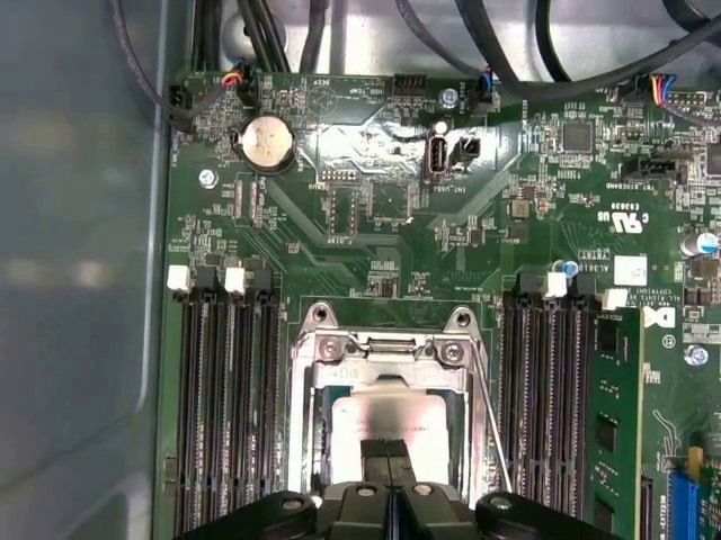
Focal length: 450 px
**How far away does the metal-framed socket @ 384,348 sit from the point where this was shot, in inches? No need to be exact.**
Around 7 in.

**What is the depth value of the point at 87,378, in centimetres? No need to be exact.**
The camera is 13 cm from the point at 87,378.

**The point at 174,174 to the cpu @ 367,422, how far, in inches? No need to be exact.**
Straight line: 5 in.

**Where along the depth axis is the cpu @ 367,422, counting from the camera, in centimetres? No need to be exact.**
Maybe 17 cm.

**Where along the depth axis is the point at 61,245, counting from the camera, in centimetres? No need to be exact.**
Close to 12 cm.

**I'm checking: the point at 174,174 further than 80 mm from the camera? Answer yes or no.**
Yes

